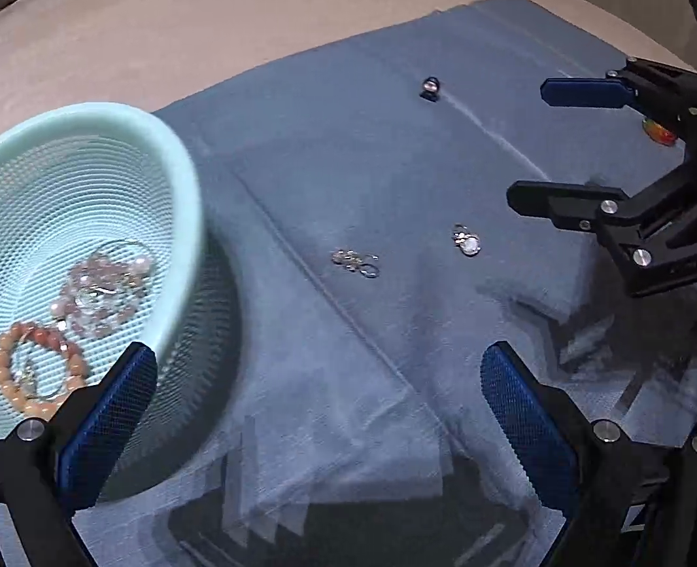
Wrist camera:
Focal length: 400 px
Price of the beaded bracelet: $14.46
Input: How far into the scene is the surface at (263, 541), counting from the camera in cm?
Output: The camera is separated from the surface at (263, 541) by 15.9 cm.
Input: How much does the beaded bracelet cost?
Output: $14.46
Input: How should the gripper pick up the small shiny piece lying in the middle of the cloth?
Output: Pinch it gently with the fingertips so that it isn't bent or dropped.
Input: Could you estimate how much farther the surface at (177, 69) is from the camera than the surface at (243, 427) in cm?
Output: The depth offset of the surface at (177, 69) relative to the surface at (243, 427) is 14.7 cm.
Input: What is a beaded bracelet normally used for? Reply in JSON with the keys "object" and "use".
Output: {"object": "beaded bracelet", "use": "worn around the wrist as jewelry"}
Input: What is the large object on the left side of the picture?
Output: A light teal plastic basket
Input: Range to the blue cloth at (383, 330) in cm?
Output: In camera coordinates, the blue cloth at (383, 330) has a depth of 21.6 cm.
